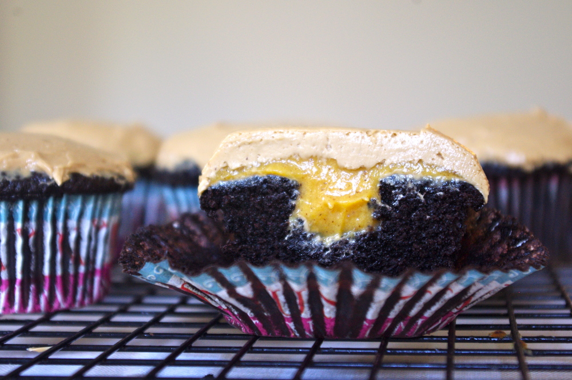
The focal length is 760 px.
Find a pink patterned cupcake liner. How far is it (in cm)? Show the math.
Position in the image: (334, 286)
Endpoints: (126, 269), (537, 269)
Size in the image = 537 - 126 = 411 px
Physical size ~ 9.9 cm
Distance = focal length * physical size / size in the image = 760 * 9.9 / 411 = 18.3 cm
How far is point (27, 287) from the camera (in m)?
0.219
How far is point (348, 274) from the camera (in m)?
0.172
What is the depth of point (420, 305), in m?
0.183
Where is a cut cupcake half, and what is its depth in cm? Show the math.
Position in the image: (345, 196)
Endpoints: (198, 189), (484, 201)
Size in the image = sqrt((484 - 198)**2 + (201 - 189)**2) = 286 px
Physical size ~ 7.3 cm
Distance = focal length * physical size / size in the image = 760 * 7.3 / 286 = 19.4 cm
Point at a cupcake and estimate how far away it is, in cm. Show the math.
Position in the image: (337, 234)
Endpoints: (128, 240), (529, 234)
Size in the image = sqrt((529 - 128)**2 + (240 - 234)**2) = 401 px
Physical size ~ 10.1 cm
Distance = focal length * physical size / size in the image = 760 * 10.1 / 401 = 19.1 cm
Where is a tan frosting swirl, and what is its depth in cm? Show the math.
Position in the image: (345, 150)
Endpoints: (217, 150), (475, 157)
Size in the image = sqrt((475 - 217)**2 + (157 - 150)**2) = 258 px
Physical size ~ 6.5 cm
Distance = focal length * physical size / size in the image = 760 * 6.5 / 258 = 19.1 cm
